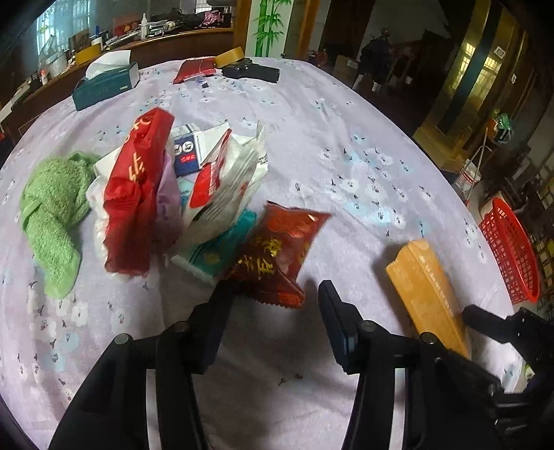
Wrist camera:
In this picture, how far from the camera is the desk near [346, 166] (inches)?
8.2 in
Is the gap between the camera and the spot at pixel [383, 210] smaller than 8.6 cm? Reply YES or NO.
NO
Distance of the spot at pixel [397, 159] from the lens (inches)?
9.4 in
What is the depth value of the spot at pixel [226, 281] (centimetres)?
10.9 cm
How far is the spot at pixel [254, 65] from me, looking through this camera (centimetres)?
33.6 cm
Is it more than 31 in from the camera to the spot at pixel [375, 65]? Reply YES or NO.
YES
